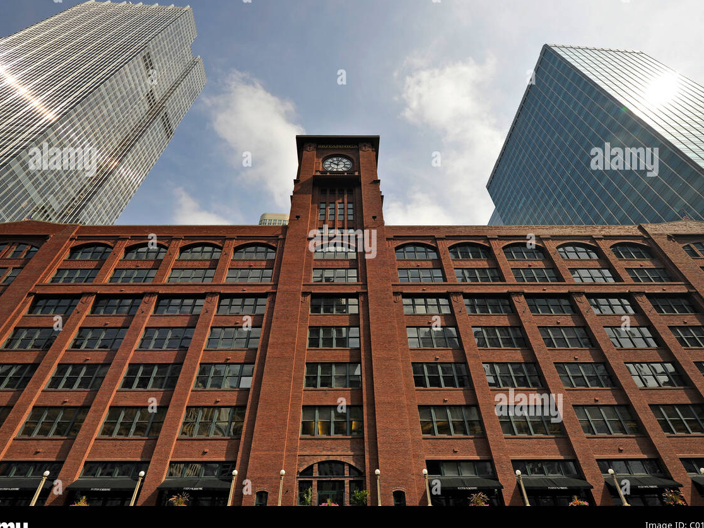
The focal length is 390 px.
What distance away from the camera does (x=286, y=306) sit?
3044 centimetres

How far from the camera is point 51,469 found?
22976 millimetres

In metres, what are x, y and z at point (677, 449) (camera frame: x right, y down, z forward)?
(20.34, 11.61, 24.61)

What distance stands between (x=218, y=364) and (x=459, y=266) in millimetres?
22155

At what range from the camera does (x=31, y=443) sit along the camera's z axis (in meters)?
23.8

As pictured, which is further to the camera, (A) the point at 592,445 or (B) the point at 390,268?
(B) the point at 390,268

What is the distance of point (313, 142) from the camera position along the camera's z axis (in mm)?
45550

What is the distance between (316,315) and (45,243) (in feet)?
87.6

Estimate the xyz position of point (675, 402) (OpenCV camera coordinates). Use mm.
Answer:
(21939, 9430, 26755)

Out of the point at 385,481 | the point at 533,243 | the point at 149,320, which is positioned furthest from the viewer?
the point at 533,243

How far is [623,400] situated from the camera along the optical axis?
87.5 feet

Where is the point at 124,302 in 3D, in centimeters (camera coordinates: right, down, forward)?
(-1902, 322, 3191)

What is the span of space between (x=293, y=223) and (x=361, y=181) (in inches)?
354

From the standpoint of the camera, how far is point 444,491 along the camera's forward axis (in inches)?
865

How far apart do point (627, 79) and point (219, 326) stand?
9169 cm

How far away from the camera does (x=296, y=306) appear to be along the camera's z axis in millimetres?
30495

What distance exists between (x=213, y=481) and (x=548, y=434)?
2079 centimetres

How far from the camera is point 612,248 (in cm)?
3739

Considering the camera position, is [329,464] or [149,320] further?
[149,320]

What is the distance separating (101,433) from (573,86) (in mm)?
96324

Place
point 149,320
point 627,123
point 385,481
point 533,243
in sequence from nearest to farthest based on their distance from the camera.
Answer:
1. point 385,481
2. point 149,320
3. point 533,243
4. point 627,123

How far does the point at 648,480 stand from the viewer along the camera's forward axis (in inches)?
888

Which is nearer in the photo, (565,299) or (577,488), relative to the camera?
(577,488)
